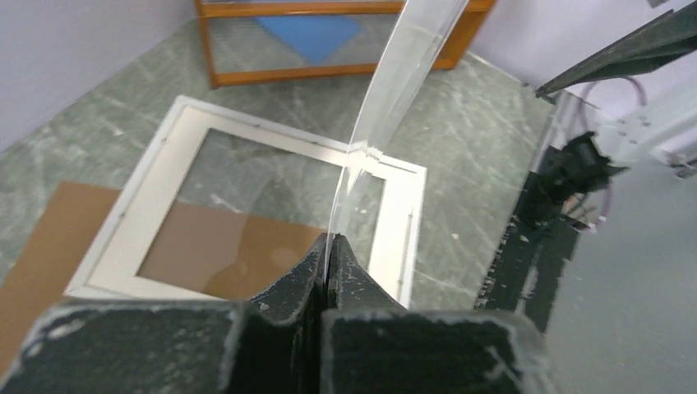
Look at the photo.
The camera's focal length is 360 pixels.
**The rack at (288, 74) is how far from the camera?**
646 mm

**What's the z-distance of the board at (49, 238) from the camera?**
467 mm

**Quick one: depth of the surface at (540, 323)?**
554 mm

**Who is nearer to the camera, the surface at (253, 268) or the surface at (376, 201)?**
the surface at (253, 268)

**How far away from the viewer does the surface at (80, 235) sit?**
477 mm

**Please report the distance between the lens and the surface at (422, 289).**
545 mm

